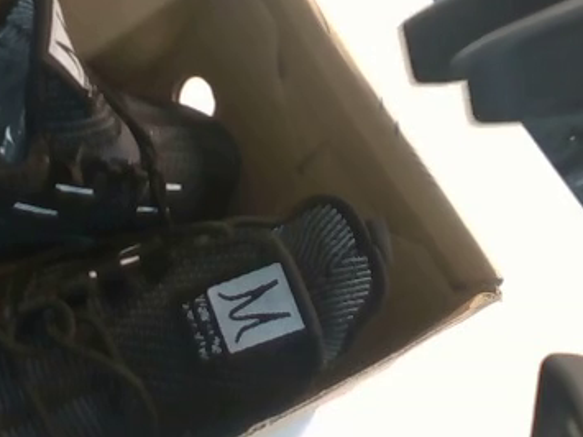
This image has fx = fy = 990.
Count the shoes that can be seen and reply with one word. Two
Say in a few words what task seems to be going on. Packing or unpacking shoes
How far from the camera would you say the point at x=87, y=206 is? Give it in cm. 39.9 centimeters
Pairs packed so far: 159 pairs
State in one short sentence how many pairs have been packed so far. So far, 159 pairs have been packed.
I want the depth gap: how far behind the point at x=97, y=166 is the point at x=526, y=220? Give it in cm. 41.5 centimeters
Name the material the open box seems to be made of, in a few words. Brown cardboard
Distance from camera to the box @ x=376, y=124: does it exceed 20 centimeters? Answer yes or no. yes
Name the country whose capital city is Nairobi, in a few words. Kenya, in East Africa
